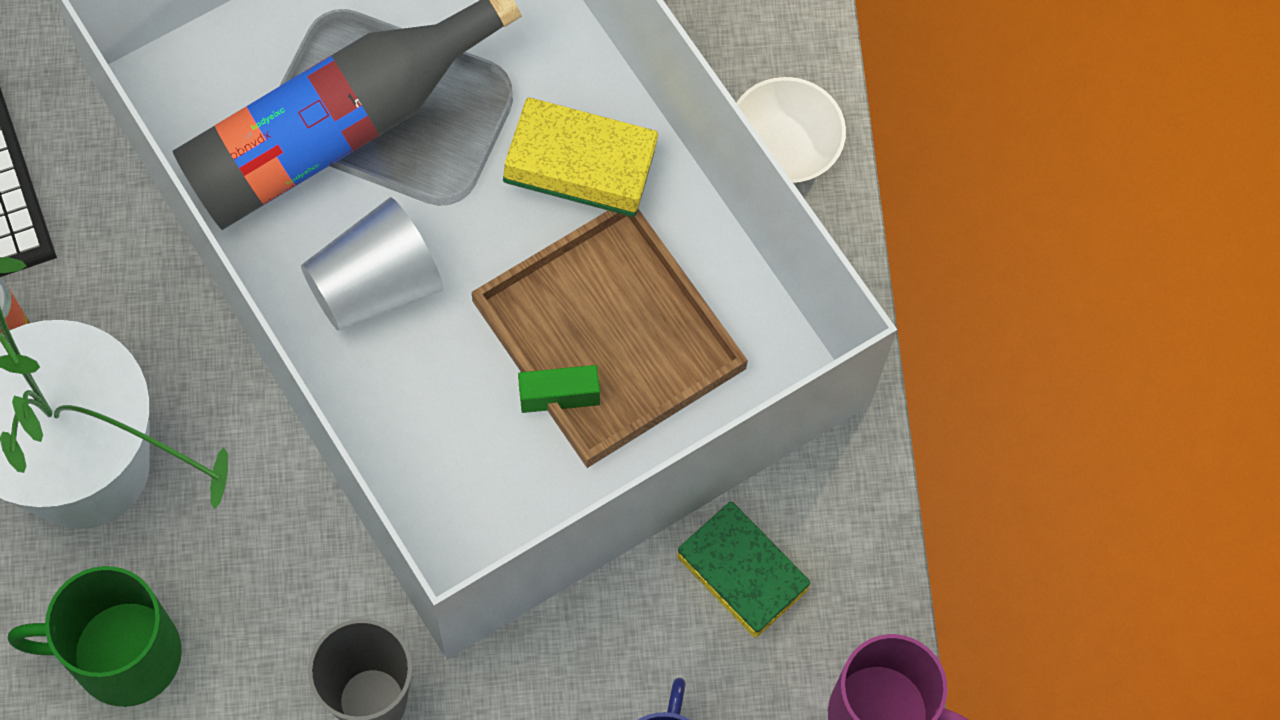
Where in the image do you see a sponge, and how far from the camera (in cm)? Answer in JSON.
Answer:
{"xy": [580, 156], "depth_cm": 192.8}

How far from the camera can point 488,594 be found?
1734 millimetres

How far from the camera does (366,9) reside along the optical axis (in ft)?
6.647

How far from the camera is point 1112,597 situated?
2.612 metres

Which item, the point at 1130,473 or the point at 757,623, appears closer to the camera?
the point at 757,623

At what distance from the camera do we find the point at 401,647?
172.8 centimetres

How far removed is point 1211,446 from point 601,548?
1.103 metres

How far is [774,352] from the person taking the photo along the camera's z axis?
192.5 cm

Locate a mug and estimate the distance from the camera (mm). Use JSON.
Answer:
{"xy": [108, 636], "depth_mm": 1828}

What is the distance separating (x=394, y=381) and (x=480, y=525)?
141 mm

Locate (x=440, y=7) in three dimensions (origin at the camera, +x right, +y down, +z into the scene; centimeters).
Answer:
(-17.2, -30.4, 202.8)

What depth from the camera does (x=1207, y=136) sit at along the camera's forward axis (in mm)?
2814

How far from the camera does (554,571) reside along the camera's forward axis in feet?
5.864

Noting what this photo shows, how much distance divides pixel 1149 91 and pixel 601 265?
1.125 meters

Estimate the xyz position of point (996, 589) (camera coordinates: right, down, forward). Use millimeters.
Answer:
(396, 255, 2612)

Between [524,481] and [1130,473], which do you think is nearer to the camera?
[524,481]

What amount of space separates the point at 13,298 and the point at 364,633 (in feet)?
1.230

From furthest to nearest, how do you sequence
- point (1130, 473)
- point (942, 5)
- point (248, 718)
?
point (942, 5) → point (1130, 473) → point (248, 718)

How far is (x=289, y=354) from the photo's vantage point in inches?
75.34
